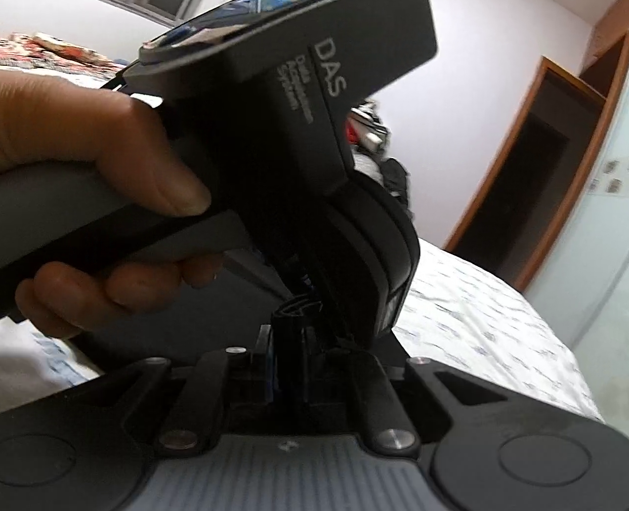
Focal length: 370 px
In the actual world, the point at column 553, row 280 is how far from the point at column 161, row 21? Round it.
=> 3.1m
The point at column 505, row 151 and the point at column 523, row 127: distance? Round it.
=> 0.4m
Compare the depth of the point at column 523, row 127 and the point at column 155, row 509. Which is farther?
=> the point at column 523, row 127
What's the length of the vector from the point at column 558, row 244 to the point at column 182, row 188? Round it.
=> 1.9m
